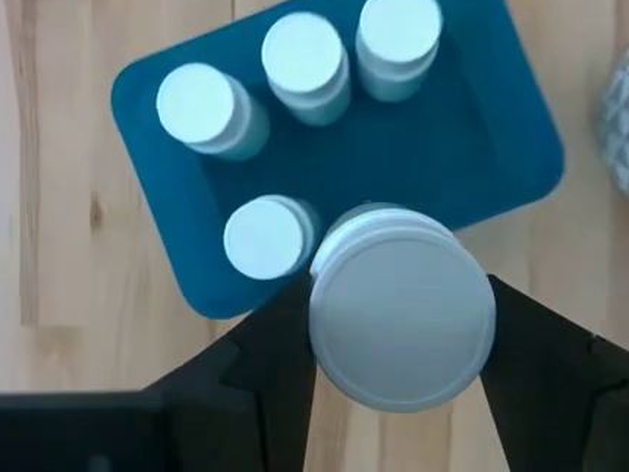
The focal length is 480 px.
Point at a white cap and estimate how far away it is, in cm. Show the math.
Pixel: (264, 232)
Opposite edges: (247, 202), (280, 276)
Apparent size = sqrt((280 - 247)^2 + (276 - 202)^2) = 81 px
True size: about 3.6 cm
Depth = focal length * true size / apparent size = 480 * 3.6 / 81 = 21.3 cm
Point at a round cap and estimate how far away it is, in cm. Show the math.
Pixel: (401, 317)
Opposite edges: (402, 229), (402, 411)
Apparent size = 411 - 229 = 182 px
True size: about 3.5 cm
Depth = focal length * true size / apparent size = 480 * 3.5 / 182 = 9.2 cm
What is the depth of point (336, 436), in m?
0.284
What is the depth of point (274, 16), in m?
0.221
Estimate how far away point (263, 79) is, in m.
0.260
